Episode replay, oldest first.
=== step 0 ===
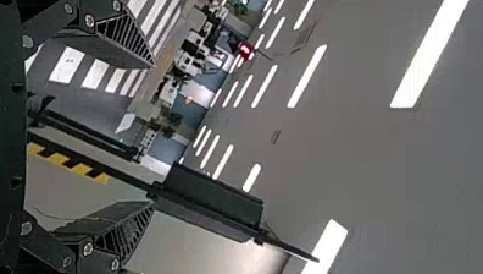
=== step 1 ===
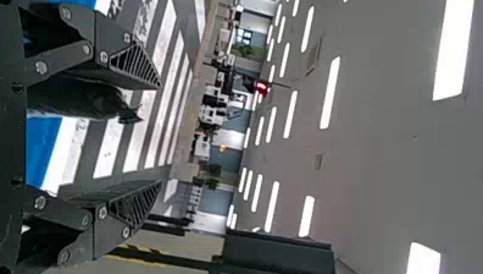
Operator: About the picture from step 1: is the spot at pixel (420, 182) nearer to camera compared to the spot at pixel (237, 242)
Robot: no
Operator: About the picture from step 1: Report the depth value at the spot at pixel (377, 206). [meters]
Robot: 2.63
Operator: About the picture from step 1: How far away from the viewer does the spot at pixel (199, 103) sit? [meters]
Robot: 6.84
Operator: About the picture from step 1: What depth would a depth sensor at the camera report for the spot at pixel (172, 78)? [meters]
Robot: 4.39
